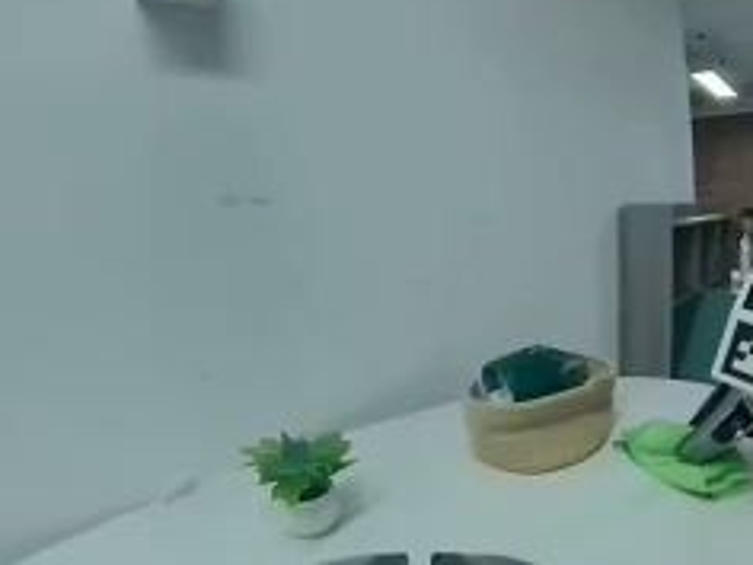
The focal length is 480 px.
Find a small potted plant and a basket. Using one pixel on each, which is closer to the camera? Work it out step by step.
Small potted plant: at (295, 464), depth: about 41.7 cm
Basket: at (521, 438), depth: about 50.1 cm
Compare the depths: 41.7 < 50.1
Answer: small potted plant
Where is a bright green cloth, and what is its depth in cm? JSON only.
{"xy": [649, 442], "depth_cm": 48.4}
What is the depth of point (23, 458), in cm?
39.4
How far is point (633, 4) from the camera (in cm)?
132.8
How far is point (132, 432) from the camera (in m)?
0.47
